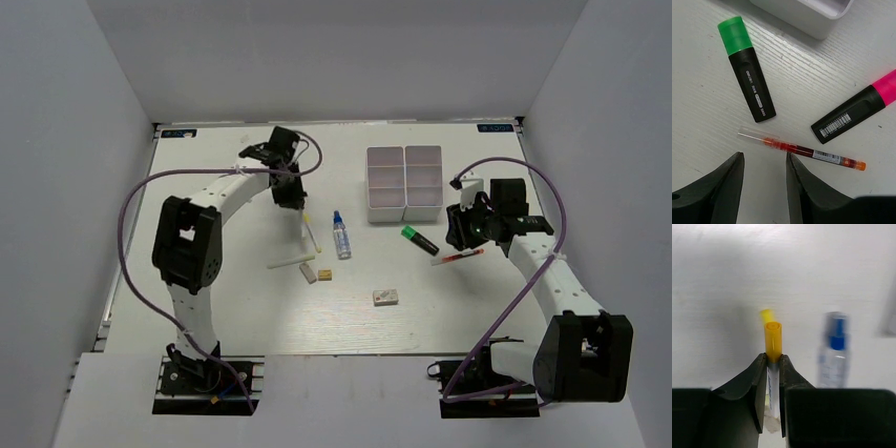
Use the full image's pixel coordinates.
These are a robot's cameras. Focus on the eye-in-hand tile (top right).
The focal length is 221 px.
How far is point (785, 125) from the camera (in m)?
0.24
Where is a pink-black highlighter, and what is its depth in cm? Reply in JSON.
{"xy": [862, 106], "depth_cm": 21.8}
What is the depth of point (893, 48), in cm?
22.0
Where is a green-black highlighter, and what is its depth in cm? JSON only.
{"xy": [747, 93], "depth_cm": 22.7}
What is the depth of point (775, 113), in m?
0.23
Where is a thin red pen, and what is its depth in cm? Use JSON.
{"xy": [802, 149], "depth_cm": 23.7}
